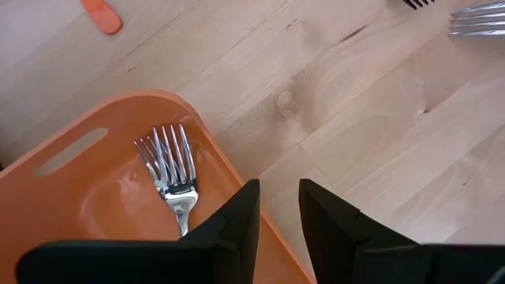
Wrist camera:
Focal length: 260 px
How much should the claw move across and up or down to aim at the orange tray located at column 71, row 189? Round it. Spell it out. Left by fourteen centimetres and down by four centimetres.
Can you see if the silver fork located at column 170, row 170 is left of the fingertips? Yes.
In gripper-forward terms, how far away is the orange tray located at column 71, row 189 from the tips? Round it. Spell it out. Six centimetres.
